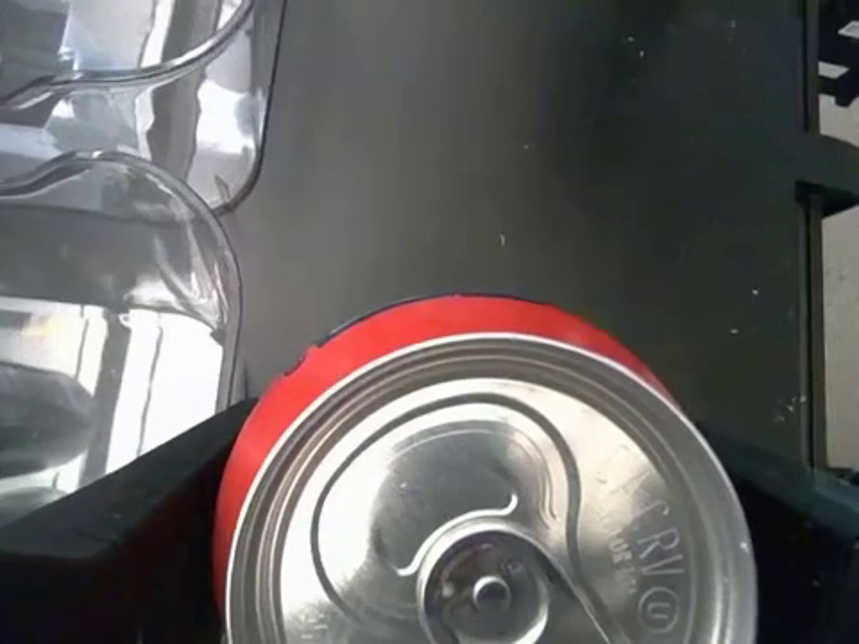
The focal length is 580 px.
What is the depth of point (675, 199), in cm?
22.8
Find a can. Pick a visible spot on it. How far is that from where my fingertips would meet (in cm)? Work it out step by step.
Where the fingertips would meet: at (452, 429), depth: about 11.0 cm
Can: at (478, 494), depth: about 6.6 cm
Forward = object depth - fingertip depth = 6.6 - 11.0 = -4.4 cm
Right of the fingertips: about -0.1 cm
Down from the fingertips: about 0.0 cm
Total distance = sqrt(forward^2 + right^2 + down^2) = sqrt((-4.4)^2 + (-0.1)^2 + 0.0^2) = 4.4 cm
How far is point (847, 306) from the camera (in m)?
1.17
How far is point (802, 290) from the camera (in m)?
0.23
